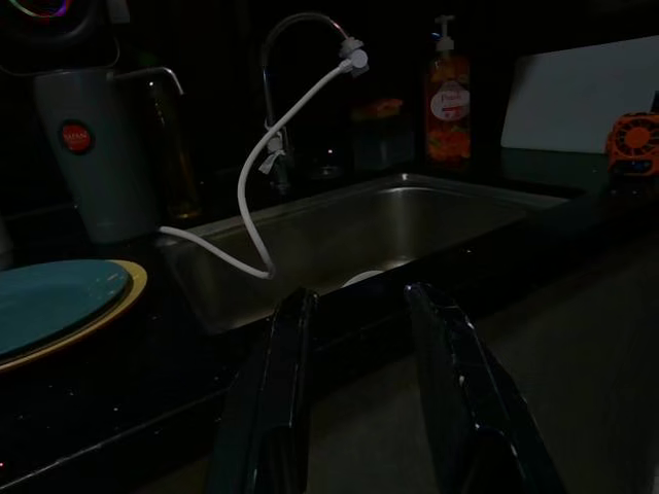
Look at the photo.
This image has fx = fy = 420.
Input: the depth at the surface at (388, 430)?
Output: 0.396m
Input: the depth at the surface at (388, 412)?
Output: 0.388m
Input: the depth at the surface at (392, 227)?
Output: 0.837m
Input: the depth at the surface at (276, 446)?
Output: 0.064m
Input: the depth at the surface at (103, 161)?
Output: 0.572m
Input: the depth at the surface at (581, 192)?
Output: 0.580m
